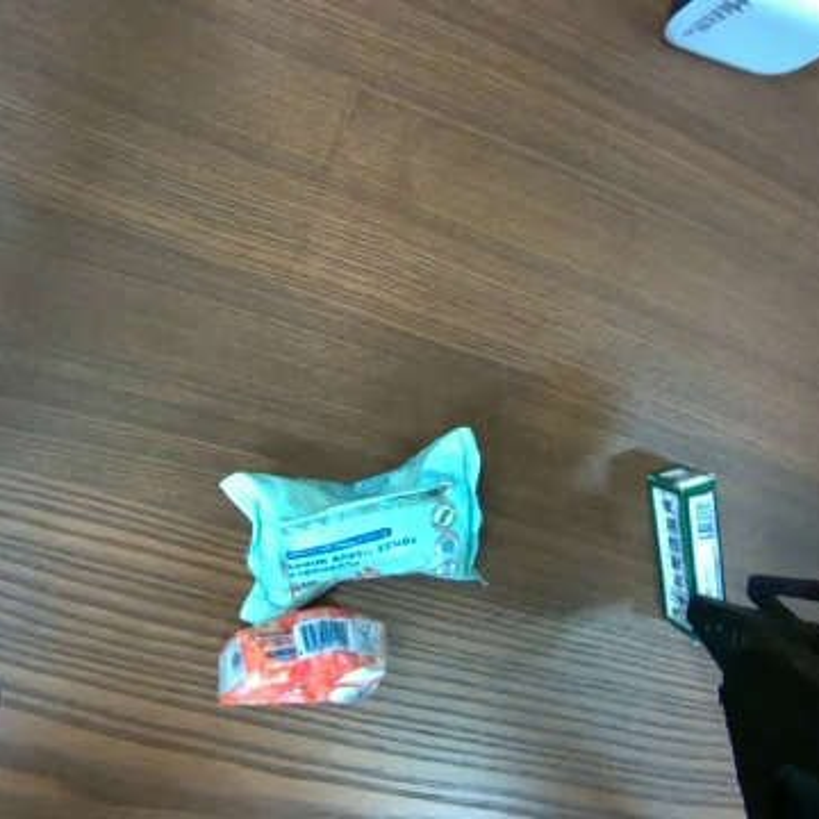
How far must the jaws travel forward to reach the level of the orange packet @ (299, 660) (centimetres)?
About 17.5 centimeters

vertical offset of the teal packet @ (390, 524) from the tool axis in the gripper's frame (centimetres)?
Down: 12.2 centimeters

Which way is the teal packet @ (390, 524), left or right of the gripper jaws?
Right

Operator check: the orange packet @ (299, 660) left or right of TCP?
Left

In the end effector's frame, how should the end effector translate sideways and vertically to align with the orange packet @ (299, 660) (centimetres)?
Left: 2.9 centimeters; down: 17.2 centimeters

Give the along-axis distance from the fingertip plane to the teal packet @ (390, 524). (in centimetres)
About 20.8 centimeters

